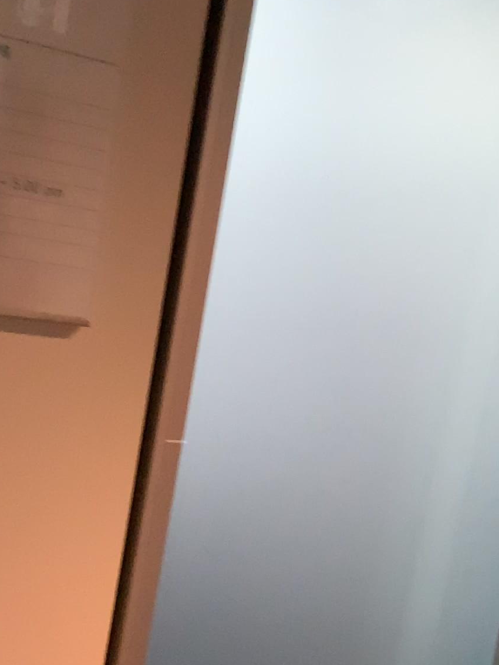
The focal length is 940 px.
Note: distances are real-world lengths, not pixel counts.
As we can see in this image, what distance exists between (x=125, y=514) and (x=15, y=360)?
0.14m

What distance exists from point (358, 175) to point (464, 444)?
290mm

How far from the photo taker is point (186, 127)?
0.61 metres

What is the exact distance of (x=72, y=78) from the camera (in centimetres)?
57

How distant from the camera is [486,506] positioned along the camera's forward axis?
0.93 metres

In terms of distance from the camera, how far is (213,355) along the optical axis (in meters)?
0.76

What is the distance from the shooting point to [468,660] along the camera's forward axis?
952 millimetres

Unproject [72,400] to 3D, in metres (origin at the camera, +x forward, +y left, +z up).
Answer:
(0.60, 0.11, -0.04)

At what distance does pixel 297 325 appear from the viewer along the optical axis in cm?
79

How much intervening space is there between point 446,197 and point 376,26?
162 mm

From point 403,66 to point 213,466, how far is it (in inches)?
14.6

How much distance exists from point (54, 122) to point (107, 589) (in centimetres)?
31

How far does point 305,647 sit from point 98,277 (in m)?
0.44

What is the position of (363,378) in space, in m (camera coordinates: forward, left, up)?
(0.83, -0.10, -0.04)

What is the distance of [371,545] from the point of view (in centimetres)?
87

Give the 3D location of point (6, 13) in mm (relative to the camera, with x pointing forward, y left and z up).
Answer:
(547, 138, 181)

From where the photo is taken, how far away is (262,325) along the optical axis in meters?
0.78

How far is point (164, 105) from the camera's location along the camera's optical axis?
1.97 ft
